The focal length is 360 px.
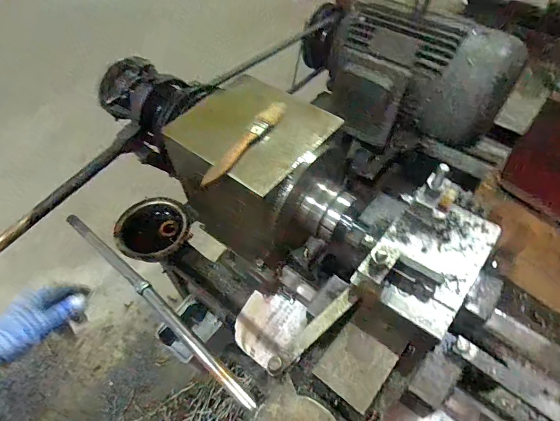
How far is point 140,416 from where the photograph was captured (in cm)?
117.7

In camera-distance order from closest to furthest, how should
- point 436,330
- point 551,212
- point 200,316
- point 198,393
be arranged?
point 436,330 → point 551,212 → point 200,316 → point 198,393

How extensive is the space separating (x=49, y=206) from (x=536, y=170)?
26.32 inches

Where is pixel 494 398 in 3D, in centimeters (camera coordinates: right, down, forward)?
(25.6, 22.4, 43.4)

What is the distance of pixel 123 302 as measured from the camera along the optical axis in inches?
55.07

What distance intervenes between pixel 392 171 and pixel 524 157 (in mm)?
231

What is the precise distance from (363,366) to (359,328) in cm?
4.2

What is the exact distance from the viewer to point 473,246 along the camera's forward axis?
1.466 ft

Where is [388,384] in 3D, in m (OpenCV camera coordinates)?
(0.121, 0.195, 0.406)

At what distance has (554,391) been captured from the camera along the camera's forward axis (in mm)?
433

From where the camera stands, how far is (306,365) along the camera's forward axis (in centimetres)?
42.2

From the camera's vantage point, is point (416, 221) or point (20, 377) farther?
point (20, 377)

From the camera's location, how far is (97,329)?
4.436 feet

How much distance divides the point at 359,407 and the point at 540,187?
0.38 metres

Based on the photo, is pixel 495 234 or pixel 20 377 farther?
pixel 20 377

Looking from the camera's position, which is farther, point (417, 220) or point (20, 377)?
point (20, 377)

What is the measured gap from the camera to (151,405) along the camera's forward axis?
1193mm

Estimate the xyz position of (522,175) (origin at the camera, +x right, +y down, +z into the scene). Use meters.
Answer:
(0.334, -0.048, 0.500)

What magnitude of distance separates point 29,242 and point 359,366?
0.47m

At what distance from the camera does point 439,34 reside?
0.59 m

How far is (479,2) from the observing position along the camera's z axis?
1056mm

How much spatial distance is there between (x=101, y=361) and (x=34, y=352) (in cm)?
22.2

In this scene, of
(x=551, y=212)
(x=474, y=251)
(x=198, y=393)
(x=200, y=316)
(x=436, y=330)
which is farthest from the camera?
(x=198, y=393)
